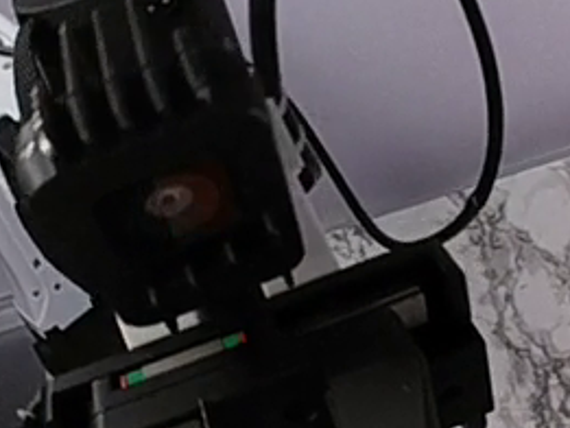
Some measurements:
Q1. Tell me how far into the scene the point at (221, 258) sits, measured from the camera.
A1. 5.0 inches.

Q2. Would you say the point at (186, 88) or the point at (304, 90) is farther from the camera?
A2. The point at (304, 90).

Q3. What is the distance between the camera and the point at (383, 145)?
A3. 34.2 inches.

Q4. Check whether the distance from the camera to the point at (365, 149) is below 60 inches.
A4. Yes.

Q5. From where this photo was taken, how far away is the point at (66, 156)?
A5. 3.8 inches.

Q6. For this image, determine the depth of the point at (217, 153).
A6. 4.2 inches.

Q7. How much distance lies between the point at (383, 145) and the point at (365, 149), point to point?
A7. 0.8 inches.

